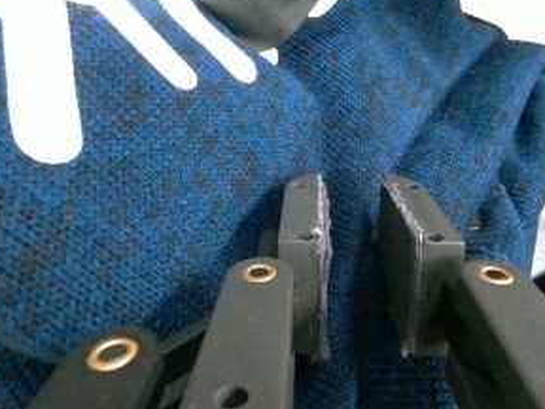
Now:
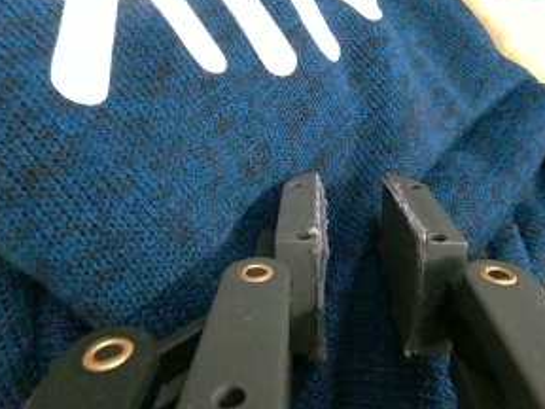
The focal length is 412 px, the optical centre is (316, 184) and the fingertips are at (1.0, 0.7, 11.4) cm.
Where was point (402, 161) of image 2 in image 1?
[308, 59]
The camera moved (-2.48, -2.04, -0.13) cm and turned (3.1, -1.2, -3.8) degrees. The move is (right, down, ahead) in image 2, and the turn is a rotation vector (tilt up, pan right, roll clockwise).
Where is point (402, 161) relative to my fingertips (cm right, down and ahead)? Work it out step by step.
Same point in image 1: (308, 59)
Lens distortion: small
Corrected for the turn = (308, 59) rotated by (-3.1, 1.2, 3.8) degrees = (324, 83)
Disparity in x = 324 - 402 = -78 px
Pixels from centre = 324 - 316 = 8 px
Depth = (focal length * move right - pixels from centre * move ahead) / disparity = (412 * (-2.48) - 8 * (-0.13)) / (-78) = (-1021.76 - (-1.04)) / (-78) = -1020.72 / (-78) = 13.1 cm
Right of the camera = (x - centre x) * depth / focal length = (402 - 316) * 13.1 / 412 = 2.7 cm
Down from the camera = (y - centre y) * depth / focal length = (161 - 184) * 13.1 / 412 = -0.7 cm
Offset = (right, down, depth) - fingertips = (2.7, -0.7, 13.1) - (1.0, 0.7, 11.4) = (1.7, -1.4, 1.7) cm
Between the fingers? no
